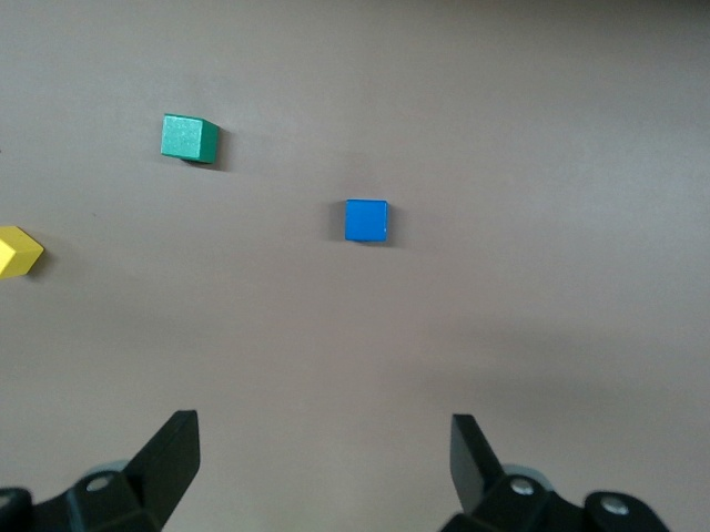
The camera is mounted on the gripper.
Camera-to-blue cube range in meters? -> 0.528 m
What does the blue cube measure across in meters? -> 0.052 m
